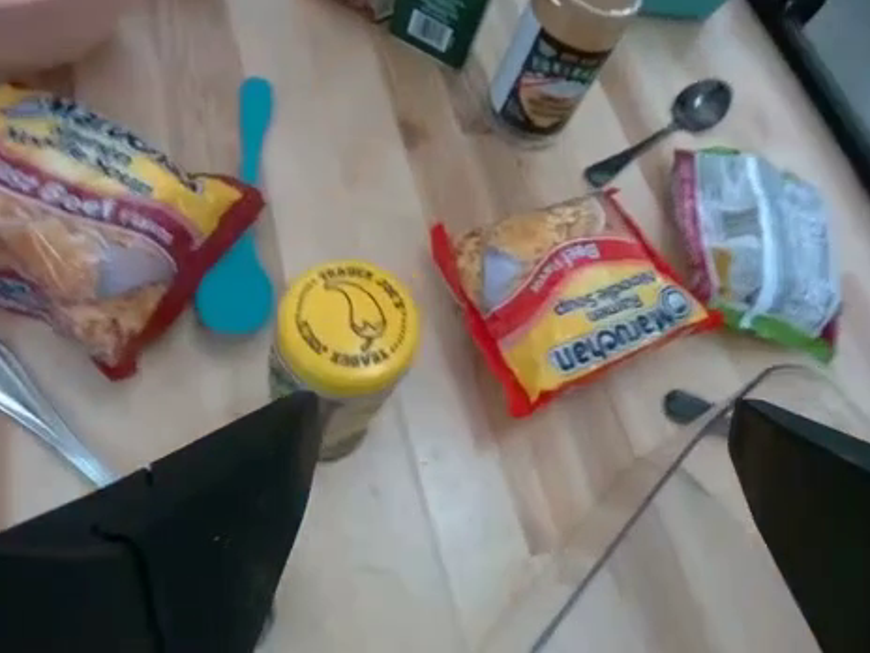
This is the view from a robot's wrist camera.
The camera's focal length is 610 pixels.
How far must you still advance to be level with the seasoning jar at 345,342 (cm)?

Still 8.8 cm.

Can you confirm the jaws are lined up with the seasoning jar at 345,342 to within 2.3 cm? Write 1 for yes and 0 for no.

0

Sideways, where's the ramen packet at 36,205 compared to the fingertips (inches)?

From here, 7.3 in to the left.

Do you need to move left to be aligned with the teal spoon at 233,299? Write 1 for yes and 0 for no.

1

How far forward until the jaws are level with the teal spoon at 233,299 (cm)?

Roughly 18.4 cm ahead of the tips.

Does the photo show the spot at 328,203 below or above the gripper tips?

The spot at 328,203 appears above the gripper tips in the photo.

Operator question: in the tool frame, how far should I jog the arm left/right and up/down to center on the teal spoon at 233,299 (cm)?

It's 12.7 cm to the left and 4.0 cm down in the gripper's frame.

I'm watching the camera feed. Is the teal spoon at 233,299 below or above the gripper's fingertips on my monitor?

In the shot, the teal spoon at 233,299 is above the gripper's fingertips.

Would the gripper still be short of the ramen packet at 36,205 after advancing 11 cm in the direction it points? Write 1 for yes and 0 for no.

1

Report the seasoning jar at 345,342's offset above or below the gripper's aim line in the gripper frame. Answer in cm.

It's 2.2 cm down.

